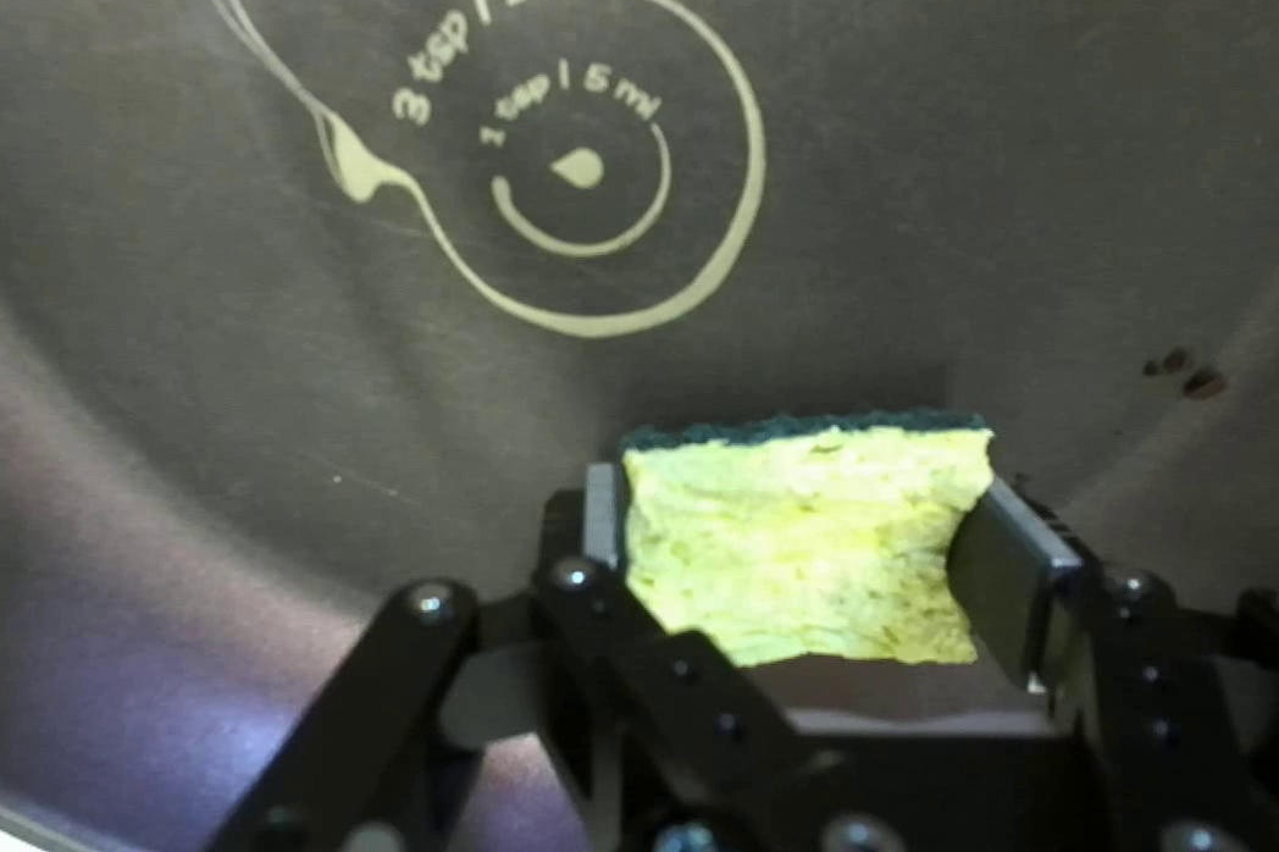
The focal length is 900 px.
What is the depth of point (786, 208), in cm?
14.4
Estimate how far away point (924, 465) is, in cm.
15.0
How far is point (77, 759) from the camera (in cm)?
17.3
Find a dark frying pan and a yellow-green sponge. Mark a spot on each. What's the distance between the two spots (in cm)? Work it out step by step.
Dark frying pan: pixel (200, 278), depth ≈ 16.2 cm
Yellow-green sponge: pixel (798, 547), depth ≈ 15.7 cm
Difference in the image plane ≈ 11.8 cm
Depth difference = 16.2 - 15.7 = 0.5 cm
Total distance = sqrt(difference in the image plane^2 + depth difference^2) = sqrt(11.8^2 + 0.5^2) = 11.8 cm
